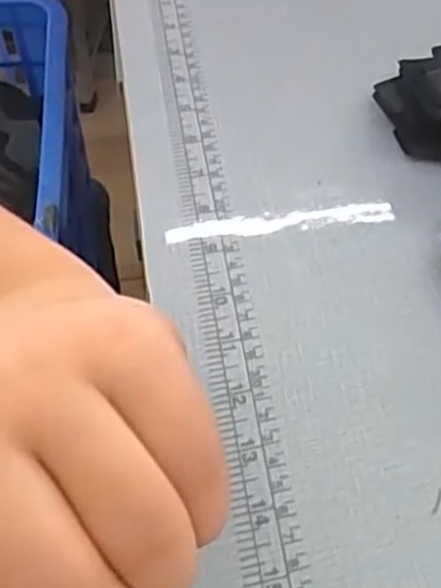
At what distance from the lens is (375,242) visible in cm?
38.5

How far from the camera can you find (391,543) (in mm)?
313

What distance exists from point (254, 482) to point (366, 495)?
48 millimetres

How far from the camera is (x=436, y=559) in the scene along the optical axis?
309 millimetres

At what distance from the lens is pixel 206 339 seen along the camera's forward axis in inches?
14.08

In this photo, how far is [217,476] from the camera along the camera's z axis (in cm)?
17.1

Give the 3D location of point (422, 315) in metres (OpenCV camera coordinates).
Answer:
(0.101, 0.011, 0.360)

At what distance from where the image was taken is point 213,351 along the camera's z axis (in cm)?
35.5

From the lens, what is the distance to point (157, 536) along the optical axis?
15.6 centimetres

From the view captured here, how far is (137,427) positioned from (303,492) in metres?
0.176

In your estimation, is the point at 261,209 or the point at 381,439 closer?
the point at 381,439

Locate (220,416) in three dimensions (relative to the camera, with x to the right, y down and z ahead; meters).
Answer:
(0.001, 0.053, 0.340)

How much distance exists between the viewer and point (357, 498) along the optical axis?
323 millimetres

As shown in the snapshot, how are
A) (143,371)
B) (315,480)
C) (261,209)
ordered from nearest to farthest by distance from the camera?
(143,371), (315,480), (261,209)

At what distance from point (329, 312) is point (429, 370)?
55mm

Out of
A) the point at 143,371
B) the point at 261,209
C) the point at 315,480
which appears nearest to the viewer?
the point at 143,371

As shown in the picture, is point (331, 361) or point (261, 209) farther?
point (261, 209)

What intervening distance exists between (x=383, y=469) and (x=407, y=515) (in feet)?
0.068

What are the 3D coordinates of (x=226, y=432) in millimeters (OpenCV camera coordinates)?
(4, 59, 336)

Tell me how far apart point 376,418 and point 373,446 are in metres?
0.013

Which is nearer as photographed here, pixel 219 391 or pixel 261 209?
pixel 219 391

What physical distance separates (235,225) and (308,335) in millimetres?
73

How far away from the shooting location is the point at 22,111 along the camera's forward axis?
0.697 meters
